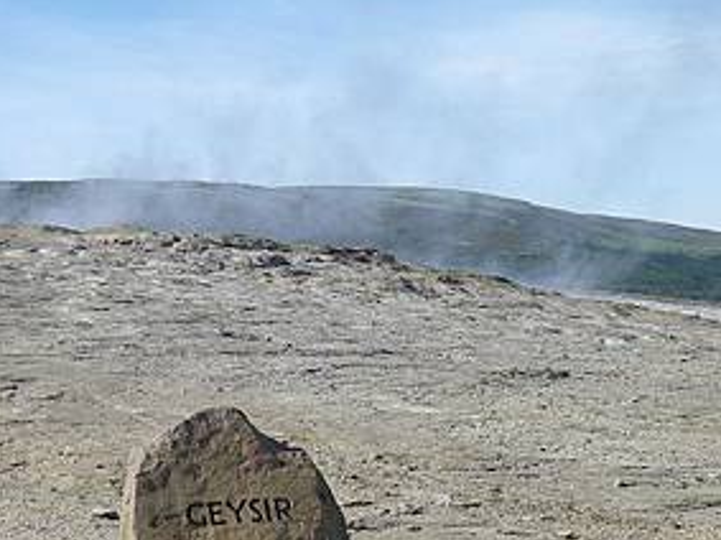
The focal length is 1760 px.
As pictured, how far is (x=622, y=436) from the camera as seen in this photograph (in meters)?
13.7

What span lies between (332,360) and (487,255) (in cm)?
3396

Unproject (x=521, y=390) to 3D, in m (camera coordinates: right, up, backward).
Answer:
(1.42, -1.07, -15.60)

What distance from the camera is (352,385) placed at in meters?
15.2

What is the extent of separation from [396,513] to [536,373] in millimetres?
6283

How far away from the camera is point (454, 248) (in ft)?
171

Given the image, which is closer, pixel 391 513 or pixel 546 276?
pixel 391 513

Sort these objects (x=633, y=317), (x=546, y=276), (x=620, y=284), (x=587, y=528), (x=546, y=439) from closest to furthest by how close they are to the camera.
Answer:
(x=587, y=528), (x=546, y=439), (x=633, y=317), (x=546, y=276), (x=620, y=284)

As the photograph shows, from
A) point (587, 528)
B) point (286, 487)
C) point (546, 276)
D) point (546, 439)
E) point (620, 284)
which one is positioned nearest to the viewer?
point (286, 487)

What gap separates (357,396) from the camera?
48.3ft

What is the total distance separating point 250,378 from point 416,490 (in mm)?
4311

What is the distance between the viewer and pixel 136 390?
1429cm

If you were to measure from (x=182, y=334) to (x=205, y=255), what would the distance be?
422 cm

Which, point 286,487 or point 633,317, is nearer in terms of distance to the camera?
point 286,487

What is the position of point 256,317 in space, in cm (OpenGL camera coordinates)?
(-108, -49, -1814)

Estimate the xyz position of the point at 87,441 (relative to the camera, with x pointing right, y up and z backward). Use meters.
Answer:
(-1.91, -1.21, -12.25)

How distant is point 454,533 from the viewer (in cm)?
990

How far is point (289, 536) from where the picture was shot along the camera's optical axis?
666 centimetres

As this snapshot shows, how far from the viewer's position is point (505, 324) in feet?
63.5

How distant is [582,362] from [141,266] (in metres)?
5.49

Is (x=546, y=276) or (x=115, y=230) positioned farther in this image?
(x=546, y=276)

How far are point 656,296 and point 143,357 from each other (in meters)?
28.1

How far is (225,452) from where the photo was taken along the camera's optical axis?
6.79 metres
